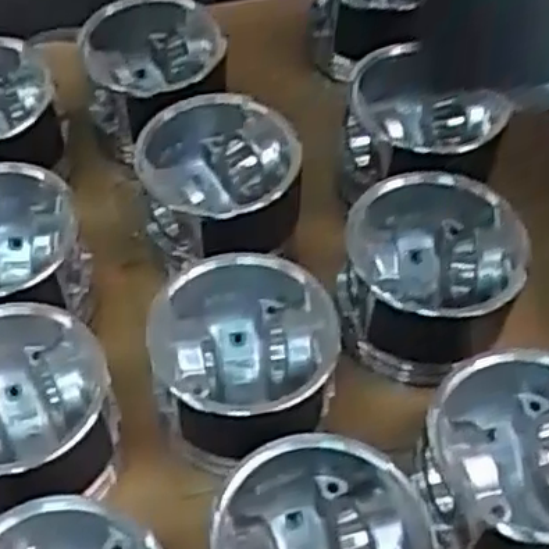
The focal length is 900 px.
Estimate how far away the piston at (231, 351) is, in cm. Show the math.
Edges: (225, 254), (225, 475)
Real size: about 13.6 cm
Size in the image = 475 - 254 = 221 px
Distance from the camera = focal length * real size / size in the image = 900 * 13.6 / 221 = 55.4 cm
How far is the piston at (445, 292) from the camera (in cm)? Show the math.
Edges: (433, 172), (433, 386)
Real size: about 13.9 cm
Size in the image = 386 - 172 = 214 px
Distance from the camera = focal length * real size / size in the image = 900 * 13.9 / 214 = 58.5 cm
